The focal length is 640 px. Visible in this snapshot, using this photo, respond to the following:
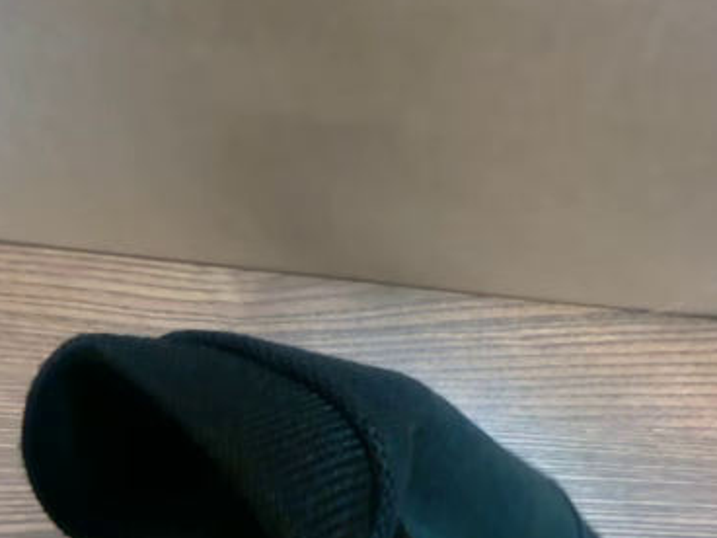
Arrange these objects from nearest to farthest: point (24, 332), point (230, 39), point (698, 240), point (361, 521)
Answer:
point (361, 521), point (230, 39), point (698, 240), point (24, 332)

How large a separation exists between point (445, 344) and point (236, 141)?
21.4 cm

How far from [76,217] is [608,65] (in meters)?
0.28

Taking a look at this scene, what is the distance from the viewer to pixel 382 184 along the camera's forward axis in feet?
0.97

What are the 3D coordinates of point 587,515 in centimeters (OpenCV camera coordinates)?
(14.0, 15.1, 38.6)

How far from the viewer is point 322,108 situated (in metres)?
0.24

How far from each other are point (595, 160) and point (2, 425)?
1.132 ft

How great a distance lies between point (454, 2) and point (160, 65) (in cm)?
10.4

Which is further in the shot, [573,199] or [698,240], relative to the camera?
[698,240]

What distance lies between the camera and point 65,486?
0.11 meters

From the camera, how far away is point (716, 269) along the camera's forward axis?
1.232 ft

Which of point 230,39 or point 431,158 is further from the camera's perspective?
point 431,158

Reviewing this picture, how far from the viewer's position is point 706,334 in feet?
1.48

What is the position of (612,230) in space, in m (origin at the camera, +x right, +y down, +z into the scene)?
(0.130, -0.019, 0.329)

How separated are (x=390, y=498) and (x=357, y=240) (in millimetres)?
282

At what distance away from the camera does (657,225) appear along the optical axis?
12.66 inches

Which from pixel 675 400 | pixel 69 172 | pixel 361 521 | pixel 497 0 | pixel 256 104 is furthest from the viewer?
pixel 675 400

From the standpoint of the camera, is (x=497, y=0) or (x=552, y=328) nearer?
(x=497, y=0)

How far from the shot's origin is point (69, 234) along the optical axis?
377 mm

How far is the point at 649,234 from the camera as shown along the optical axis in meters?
0.33

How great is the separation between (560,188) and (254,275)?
0.21m

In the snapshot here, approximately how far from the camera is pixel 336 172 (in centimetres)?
28.7

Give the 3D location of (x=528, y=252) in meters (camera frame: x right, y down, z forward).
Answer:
(0.096, -0.009, 0.362)
